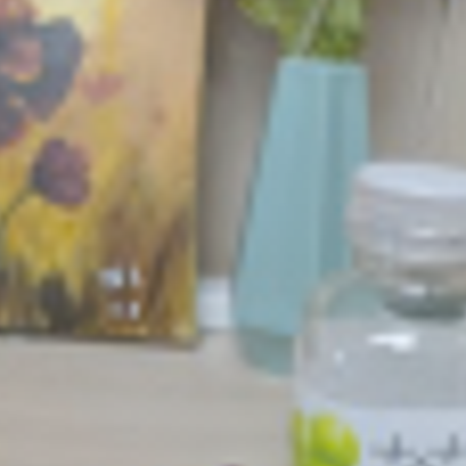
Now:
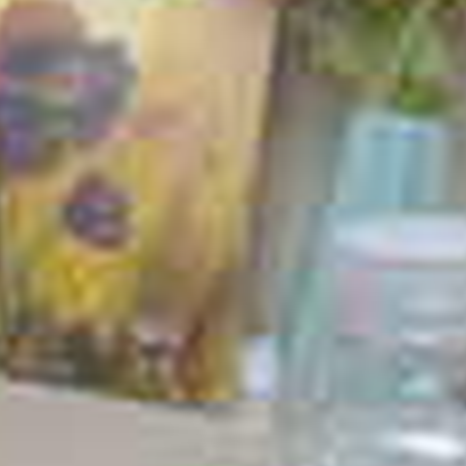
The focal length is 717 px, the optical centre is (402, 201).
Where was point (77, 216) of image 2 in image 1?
[42, 180]
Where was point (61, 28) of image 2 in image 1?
[14, 12]
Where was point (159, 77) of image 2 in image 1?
[106, 47]
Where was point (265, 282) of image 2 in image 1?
[214, 224]
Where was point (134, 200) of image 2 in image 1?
[92, 160]
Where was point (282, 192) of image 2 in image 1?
[225, 143]
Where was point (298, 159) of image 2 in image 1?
[237, 111]
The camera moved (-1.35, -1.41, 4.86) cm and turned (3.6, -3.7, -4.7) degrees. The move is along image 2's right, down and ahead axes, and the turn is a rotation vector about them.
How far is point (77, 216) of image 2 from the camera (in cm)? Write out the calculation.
Same point in image 1: (42, 180)
Lens distortion: too large to triangulate
Estimated depth ≈ 41.2 cm
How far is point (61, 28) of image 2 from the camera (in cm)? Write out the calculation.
Same point in image 1: (14, 12)
Lens distortion: too large to triangulate
Estimated depth ≈ 41.4 cm
